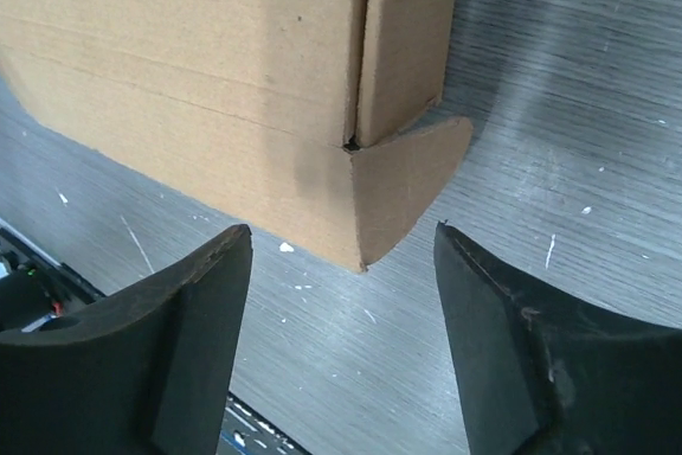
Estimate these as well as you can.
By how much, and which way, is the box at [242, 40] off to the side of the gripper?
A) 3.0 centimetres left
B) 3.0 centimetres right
A) 3.0 centimetres left
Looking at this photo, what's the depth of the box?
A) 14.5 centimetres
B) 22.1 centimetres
A) 14.5 centimetres
